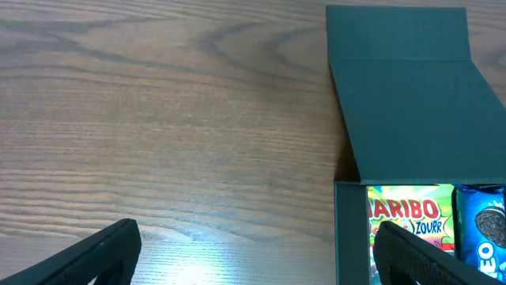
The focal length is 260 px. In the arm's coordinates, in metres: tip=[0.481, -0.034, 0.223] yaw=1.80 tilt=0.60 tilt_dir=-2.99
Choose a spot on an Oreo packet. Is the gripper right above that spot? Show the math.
Oreo packet: at (478, 199)
Spot straight below the gripper: (244, 196)
Error right in the image ≈ 0.264 m
Error up in the image ≈ 0.001 m
Image right, in the arm's axes = (cos(yaw), sin(yaw)) = (cos(1.80), sin(1.80)) = (-0.227, 0.974)
Image up, in the arm's axes = (-sin(yaw), cos(yaw)) = (-0.974, -0.227)
Move = error right * image right + error up * image up = 0.264 * (-0.227, 0.974) + 0.001 * (-0.974, -0.227) = (-0.061, 0.257) m
Target = tip + move = (0.481, -0.034) + (-0.061, 0.257) = (0.420, 0.223) m
Length of the move = sqrt((-0.061)^2 + 0.257^2) = 0.264 m
Lined up (within 0.02 m)? 0.264 >= 0.02, so no
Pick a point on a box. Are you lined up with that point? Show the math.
Box: at (424, 111)
Spot straight below the gripper: (244, 196)
Error right in the image ≈ 0.209 m
Error up in the image ≈ 0.102 m
Image right, in the arm's axes = (cos(yaw), sin(yaw)) = (cos(1.80), sin(1.80)) = (-0.227, 0.974)
Image up, in the arm's axes = (-sin(yaw), cos(yaw)) = (-0.974, -0.227)
Move = error right * image right + error up * image up = 0.209 * (-0.227, 0.974) + 0.102 * (-0.974, -0.227) = (-0.147, 0.180) m
Target = tip + move = (0.481, -0.034) + (-0.147, 0.180) = (0.334, 0.146) m
Length of the move = sqrt((-0.147)^2 + 0.180^2) = 0.232 m
Lined up (within 0.02 m)? 0.232 >= 0.02, so no
